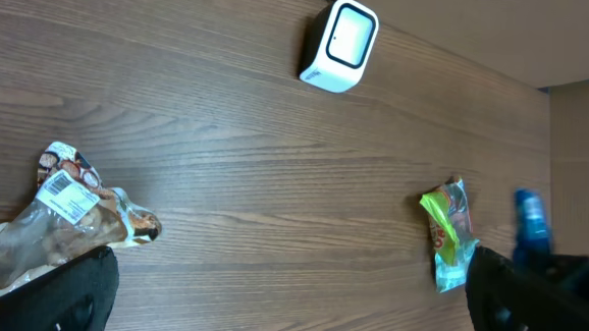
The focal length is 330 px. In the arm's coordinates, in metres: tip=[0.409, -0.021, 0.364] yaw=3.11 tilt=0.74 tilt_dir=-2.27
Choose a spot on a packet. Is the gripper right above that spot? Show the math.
Packet: at (79, 217)
Where the gripper would land: (140, 199)
Error right in the picture ≈ -0.063 m
Error up in the picture ≈ -0.014 m
Picture right, in the arm's axes = (cos(yaw), sin(yaw)) = (cos(3.11), sin(3.11)) = (-1.000, 0.032)
Picture up, in the arm's axes = (-sin(yaw), cos(yaw)) = (-0.032, -1.000)
Move = error right × picture right + error up × picture up = -0.063 × (-1.000, 0.032) + (-0.014) × (-0.032, -1.000) = (0.063, 0.012) m
Goal = tip + move = (0.409, -0.021) + (0.063, 0.012) = (0.472, -0.009) m
Distance to move = √(0.063² + 0.012²) = 0.064 m
Lined up (within 0.02 m)? 0.064 ≥ 0.02, so no
